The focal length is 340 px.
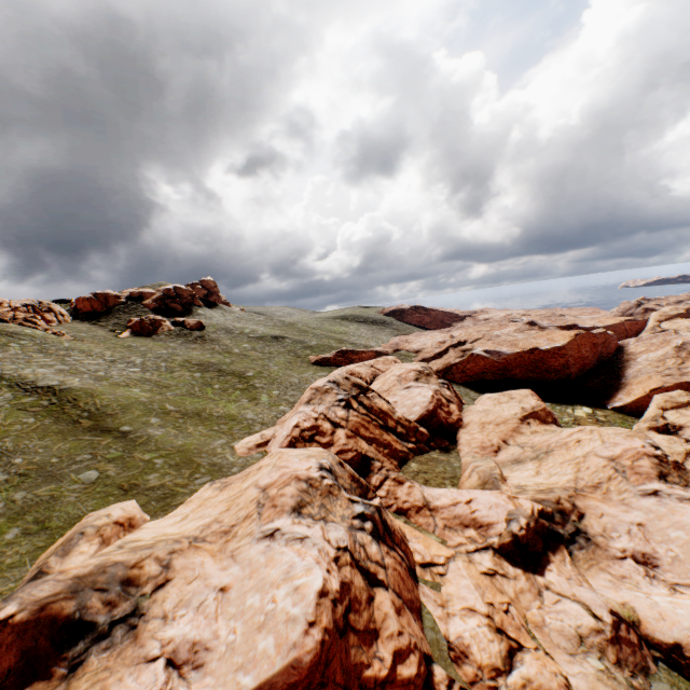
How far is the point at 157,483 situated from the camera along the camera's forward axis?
26.3 metres

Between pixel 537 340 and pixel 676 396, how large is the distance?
21.6m

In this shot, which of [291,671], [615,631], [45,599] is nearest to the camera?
[291,671]

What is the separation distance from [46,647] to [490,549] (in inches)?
930

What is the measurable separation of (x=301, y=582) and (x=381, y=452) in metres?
19.3

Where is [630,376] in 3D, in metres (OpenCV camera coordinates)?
(48.33, 5.39, 58.47)

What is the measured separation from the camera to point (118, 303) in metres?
69.5

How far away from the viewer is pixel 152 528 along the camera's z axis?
70.5ft

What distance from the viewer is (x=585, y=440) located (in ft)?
105

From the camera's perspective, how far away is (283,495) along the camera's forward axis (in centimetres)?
1950

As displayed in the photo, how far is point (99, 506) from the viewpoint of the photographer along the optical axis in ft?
76.8

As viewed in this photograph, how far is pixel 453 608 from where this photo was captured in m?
19.3

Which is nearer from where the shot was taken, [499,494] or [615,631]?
[615,631]

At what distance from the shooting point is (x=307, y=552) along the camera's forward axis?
602 inches

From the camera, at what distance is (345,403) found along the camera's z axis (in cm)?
3412

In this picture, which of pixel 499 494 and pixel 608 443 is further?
pixel 608 443

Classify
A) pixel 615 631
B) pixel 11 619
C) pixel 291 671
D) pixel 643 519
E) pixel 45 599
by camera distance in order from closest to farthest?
pixel 291 671
pixel 11 619
pixel 45 599
pixel 615 631
pixel 643 519

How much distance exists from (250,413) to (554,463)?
3132cm

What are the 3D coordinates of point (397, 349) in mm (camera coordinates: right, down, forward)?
(11367, 1055, 75000)

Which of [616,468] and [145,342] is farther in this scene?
[145,342]

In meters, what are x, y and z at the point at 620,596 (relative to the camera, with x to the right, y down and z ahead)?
(16.21, 14.81, 20.30)

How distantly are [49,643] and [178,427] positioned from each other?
21140 millimetres

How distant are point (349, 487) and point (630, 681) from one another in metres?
16.1
